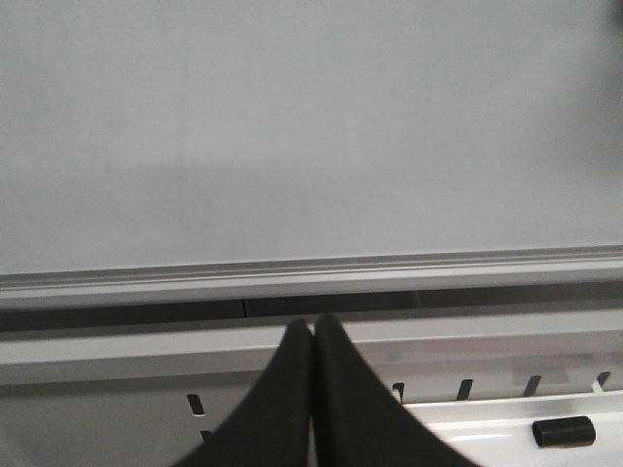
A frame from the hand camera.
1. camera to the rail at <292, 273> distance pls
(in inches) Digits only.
9
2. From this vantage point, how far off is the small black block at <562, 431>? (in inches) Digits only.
10
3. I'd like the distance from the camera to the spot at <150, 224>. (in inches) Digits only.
10
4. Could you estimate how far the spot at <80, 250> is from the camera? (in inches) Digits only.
10
